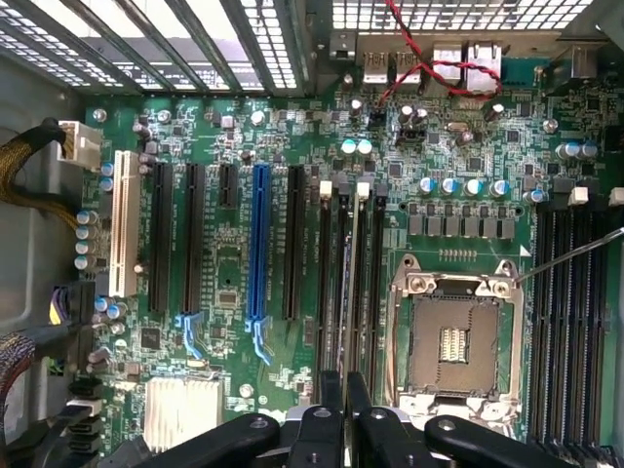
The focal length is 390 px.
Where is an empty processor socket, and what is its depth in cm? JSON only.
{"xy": [457, 342], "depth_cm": 22.4}
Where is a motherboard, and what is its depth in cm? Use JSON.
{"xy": [227, 263], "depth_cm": 23.4}
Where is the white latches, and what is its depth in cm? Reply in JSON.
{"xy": [327, 186], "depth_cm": 21.1}
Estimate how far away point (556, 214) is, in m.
0.217
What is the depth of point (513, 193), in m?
0.222
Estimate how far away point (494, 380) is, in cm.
22.1
